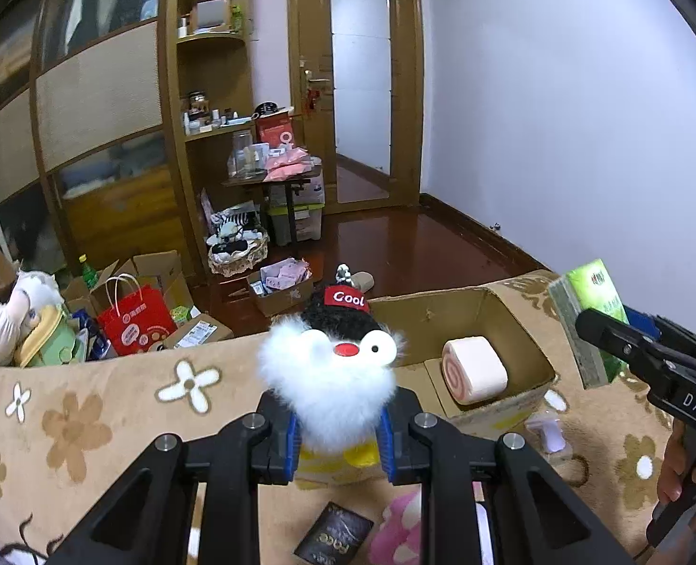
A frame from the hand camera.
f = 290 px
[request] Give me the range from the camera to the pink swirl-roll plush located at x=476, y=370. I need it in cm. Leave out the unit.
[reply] 27.8
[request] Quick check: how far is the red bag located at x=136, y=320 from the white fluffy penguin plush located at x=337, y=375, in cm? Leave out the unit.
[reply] 90.8
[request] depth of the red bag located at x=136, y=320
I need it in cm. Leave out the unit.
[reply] 72.3
